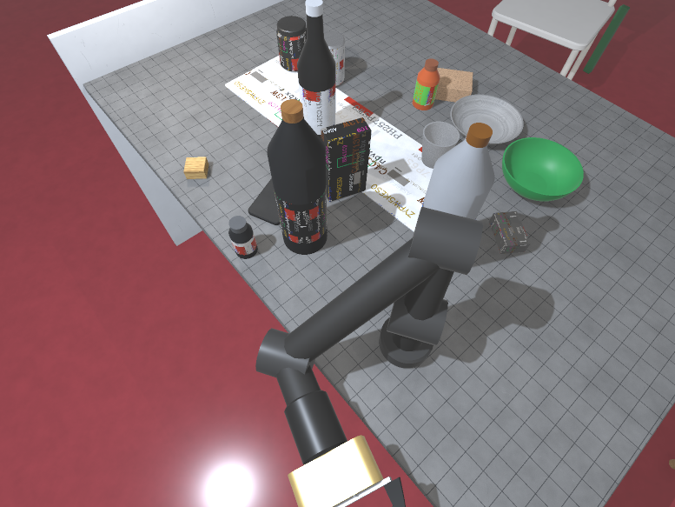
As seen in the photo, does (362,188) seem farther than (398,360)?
Yes

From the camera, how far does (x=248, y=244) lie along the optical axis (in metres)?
0.746

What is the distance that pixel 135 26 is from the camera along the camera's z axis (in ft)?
3.424

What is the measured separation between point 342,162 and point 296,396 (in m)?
0.431

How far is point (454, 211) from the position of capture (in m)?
0.599

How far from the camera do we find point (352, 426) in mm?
1338

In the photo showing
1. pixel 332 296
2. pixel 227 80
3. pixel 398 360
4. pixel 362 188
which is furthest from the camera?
pixel 227 80

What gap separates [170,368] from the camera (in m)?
1.433

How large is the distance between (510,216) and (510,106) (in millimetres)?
336

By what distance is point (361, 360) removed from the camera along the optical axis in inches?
26.80

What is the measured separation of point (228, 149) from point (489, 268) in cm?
62.5

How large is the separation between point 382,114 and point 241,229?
504 mm

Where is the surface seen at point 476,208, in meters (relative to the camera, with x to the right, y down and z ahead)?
(0.206, -0.067, 0.599)

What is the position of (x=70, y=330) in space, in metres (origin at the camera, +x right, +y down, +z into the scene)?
(-0.984, 0.285, 1.502)

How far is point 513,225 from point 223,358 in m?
1.091

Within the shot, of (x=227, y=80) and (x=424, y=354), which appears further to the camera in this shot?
(x=227, y=80)

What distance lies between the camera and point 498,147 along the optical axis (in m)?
0.946

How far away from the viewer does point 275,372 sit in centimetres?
58.2

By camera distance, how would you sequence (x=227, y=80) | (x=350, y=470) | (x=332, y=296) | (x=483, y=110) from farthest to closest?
(x=227, y=80) → (x=483, y=110) → (x=332, y=296) → (x=350, y=470)

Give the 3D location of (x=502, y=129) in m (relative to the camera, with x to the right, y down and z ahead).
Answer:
(0.396, -0.298, 0.972)

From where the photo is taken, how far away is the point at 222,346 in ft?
4.842

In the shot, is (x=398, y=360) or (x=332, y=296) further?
(x=332, y=296)

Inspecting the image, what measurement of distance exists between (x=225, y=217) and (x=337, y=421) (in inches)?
18.67
